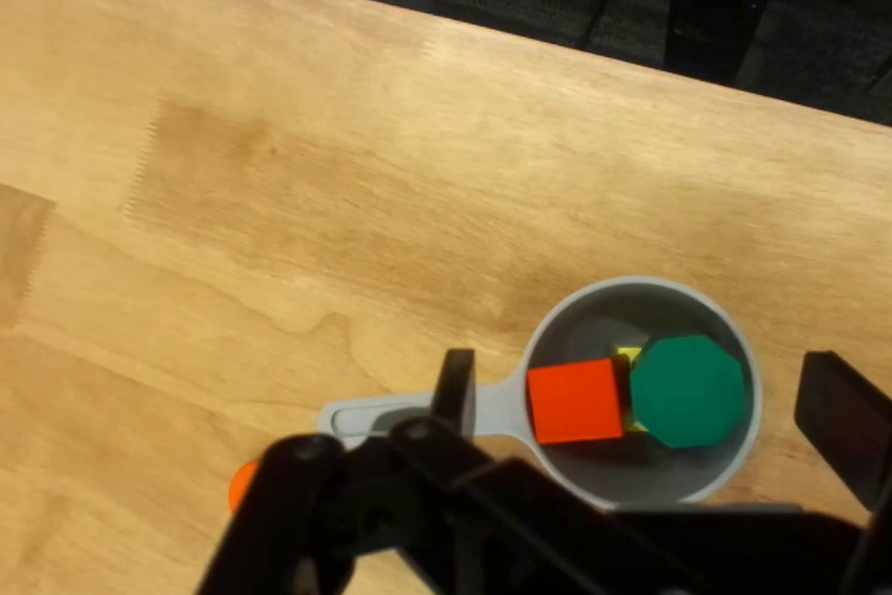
range to the red-orange block located at (574, 402) (cm): 21.6
required jaw opening for the red-orange block located at (574, 402) (cm): 3.2
depth of the green block located at (688, 392) (cm): 21.2
